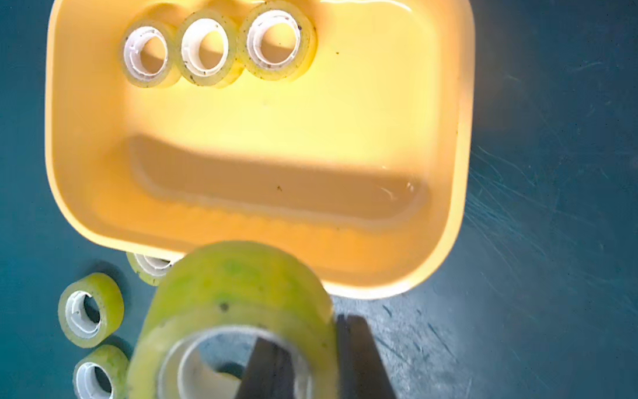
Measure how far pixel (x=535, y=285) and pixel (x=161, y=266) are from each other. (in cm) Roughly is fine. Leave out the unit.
24
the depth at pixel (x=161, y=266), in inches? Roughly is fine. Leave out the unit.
11
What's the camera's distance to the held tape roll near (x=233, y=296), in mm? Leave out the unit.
82
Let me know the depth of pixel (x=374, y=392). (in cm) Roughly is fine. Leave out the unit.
8
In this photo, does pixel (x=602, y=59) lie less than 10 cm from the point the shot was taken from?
no
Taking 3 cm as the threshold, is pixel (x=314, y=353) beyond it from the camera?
yes
